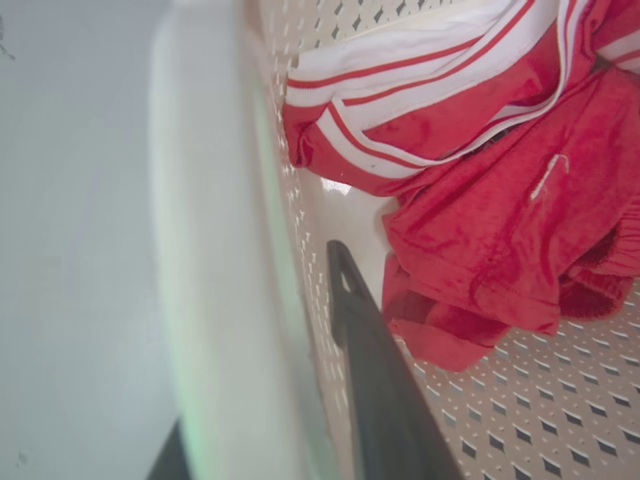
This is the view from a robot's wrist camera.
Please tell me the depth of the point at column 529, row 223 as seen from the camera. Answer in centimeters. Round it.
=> roughly 19 cm
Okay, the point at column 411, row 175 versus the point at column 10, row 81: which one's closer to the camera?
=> the point at column 411, row 175
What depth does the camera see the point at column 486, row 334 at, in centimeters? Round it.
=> roughly 21 cm
